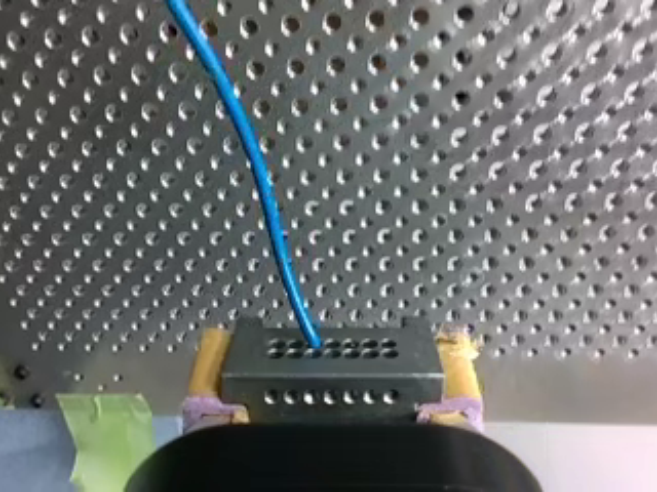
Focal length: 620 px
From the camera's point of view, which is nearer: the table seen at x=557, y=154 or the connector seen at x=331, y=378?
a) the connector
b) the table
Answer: a
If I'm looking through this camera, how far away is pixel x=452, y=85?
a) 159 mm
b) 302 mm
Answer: b
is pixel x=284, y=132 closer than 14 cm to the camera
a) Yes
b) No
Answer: b
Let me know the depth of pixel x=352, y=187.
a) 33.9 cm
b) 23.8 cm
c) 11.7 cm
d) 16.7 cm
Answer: a
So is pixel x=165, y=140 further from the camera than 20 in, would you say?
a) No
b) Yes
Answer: a
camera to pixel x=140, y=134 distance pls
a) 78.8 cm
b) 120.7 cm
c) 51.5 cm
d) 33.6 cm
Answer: d
